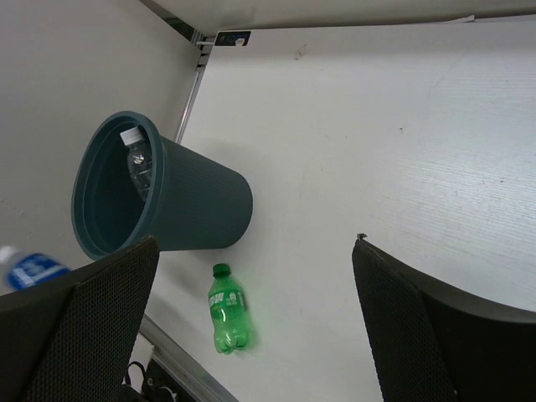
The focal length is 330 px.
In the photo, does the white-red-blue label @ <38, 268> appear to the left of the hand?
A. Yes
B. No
A

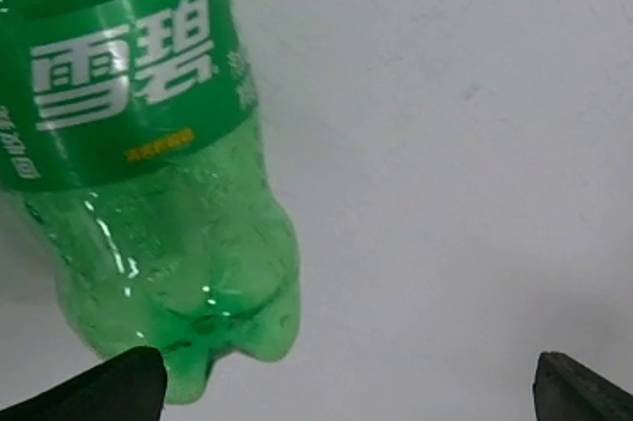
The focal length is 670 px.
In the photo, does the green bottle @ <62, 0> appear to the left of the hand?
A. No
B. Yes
B

